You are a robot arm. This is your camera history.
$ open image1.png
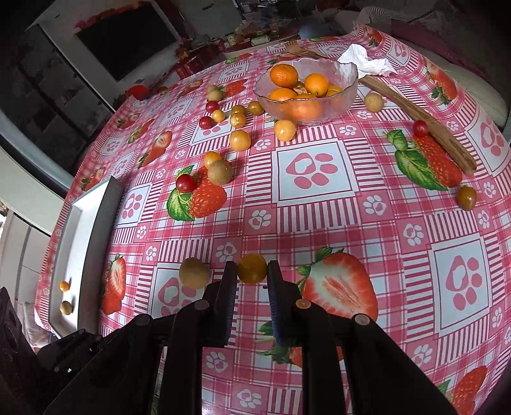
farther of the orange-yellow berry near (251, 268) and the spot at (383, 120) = the spot at (383, 120)
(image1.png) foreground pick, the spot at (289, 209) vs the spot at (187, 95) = the spot at (289, 209)
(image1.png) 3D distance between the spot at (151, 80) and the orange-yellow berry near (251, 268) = 3109 mm
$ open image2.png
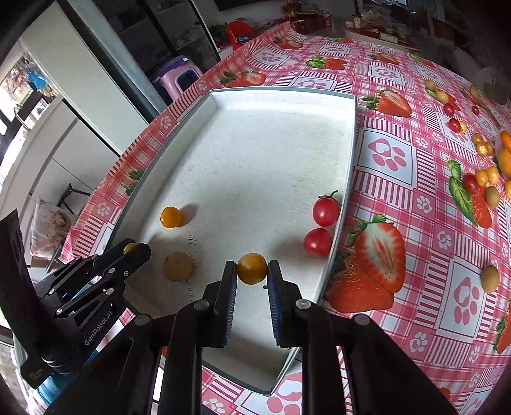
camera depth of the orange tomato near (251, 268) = 117 mm
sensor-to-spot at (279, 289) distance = 91 mm
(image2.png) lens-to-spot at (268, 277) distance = 109 mm
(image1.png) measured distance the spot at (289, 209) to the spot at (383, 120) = 158 mm
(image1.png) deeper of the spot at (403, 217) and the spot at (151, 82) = the spot at (151, 82)
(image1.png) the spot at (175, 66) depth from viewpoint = 2318 mm
